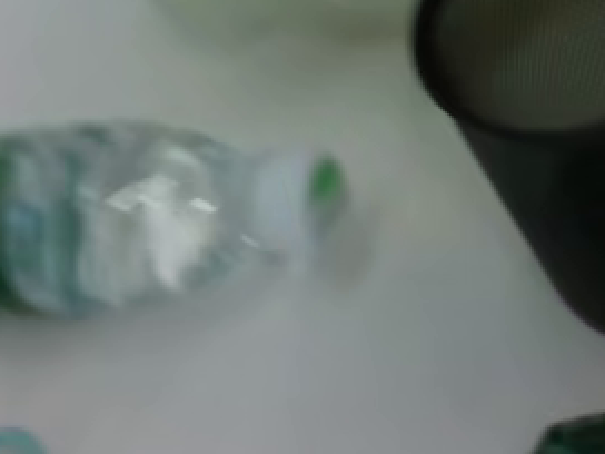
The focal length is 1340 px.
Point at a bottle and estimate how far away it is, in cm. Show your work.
Position in the image: (76, 221)
Endpoints: (89, 125), (109, 307)
Apparent span = √((109 − 89)² + (307 − 125)²) = 183 px
True span ≈ 5.6 cm
Distance from the camera = focal length × true span / apparent span = 1340 × 5.6 / 183 = 41.0 cm
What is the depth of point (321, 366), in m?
0.401
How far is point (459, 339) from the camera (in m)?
0.388
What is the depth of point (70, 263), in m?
0.407
